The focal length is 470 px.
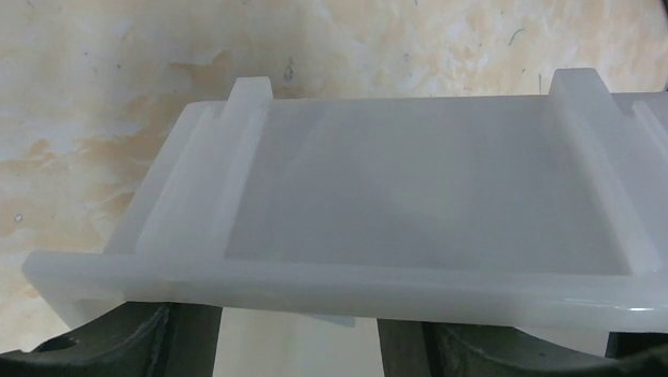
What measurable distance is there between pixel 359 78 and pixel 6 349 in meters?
0.196

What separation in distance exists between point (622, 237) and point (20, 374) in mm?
109

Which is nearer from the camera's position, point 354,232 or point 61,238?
point 354,232

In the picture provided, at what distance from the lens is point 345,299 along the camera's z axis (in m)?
0.093

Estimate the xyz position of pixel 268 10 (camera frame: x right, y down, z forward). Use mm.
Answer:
(-29, -78, 203)

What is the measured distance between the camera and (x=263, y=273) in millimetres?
96

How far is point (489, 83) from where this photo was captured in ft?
1.044

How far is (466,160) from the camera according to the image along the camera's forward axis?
12.6 centimetres

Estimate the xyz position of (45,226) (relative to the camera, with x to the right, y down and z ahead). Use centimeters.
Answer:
(-10.6, 1.4, 16.1)

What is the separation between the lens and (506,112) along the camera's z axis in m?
0.141

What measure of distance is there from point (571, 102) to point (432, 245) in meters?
0.065

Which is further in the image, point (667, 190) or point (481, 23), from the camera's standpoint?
point (481, 23)

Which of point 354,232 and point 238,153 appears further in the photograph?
point 238,153

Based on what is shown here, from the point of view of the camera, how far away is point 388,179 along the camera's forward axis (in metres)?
0.122

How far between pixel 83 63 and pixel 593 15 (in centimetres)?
38.7

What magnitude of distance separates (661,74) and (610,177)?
49.1cm

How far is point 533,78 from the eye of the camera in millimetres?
351

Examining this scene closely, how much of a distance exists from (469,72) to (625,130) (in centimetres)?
18.5

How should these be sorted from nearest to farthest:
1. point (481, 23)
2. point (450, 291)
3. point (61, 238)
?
point (450, 291) < point (61, 238) < point (481, 23)

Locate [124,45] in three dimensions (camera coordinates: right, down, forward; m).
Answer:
(-0.078, -0.053, 0.167)

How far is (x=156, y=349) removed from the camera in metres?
0.080

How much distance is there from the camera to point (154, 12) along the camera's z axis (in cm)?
17.2

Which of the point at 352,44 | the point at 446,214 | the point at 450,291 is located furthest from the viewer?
the point at 352,44
